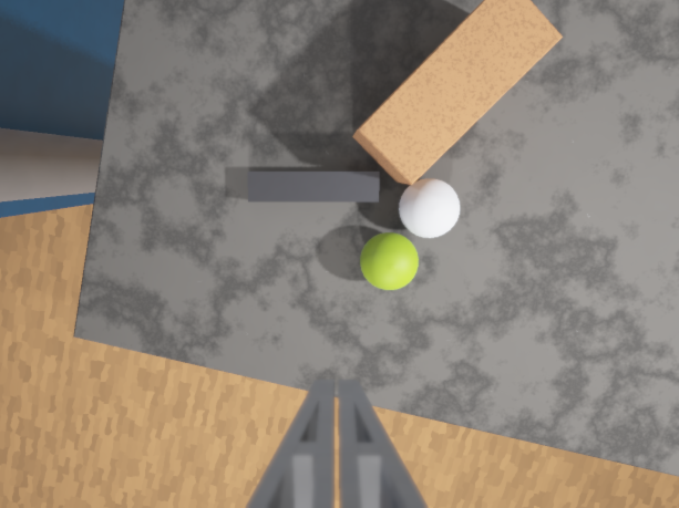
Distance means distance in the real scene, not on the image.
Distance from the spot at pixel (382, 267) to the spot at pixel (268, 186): 95 mm
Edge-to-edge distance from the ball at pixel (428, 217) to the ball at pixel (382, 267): 5 mm
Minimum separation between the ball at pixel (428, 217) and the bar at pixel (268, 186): 14 mm
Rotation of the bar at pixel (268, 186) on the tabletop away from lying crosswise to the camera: 0°
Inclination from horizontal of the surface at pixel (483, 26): 0°
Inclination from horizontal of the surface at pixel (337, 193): 0°
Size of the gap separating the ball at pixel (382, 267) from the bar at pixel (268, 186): 21 mm
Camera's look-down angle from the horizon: 79°
